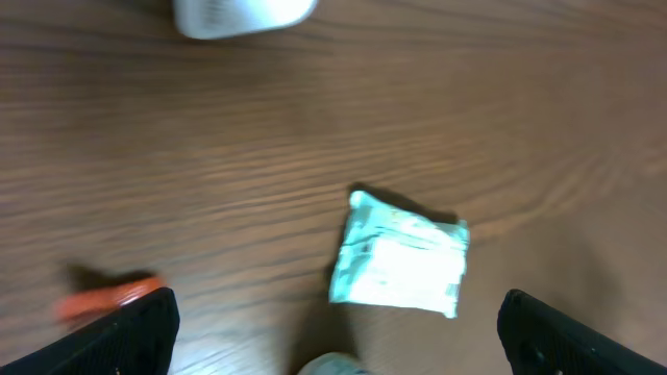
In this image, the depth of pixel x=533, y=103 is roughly 0.364 m.
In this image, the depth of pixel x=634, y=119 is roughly 0.458 m.
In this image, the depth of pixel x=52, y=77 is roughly 0.185 m.
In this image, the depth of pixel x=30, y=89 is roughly 0.181 m.
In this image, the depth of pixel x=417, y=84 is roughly 0.294 m.
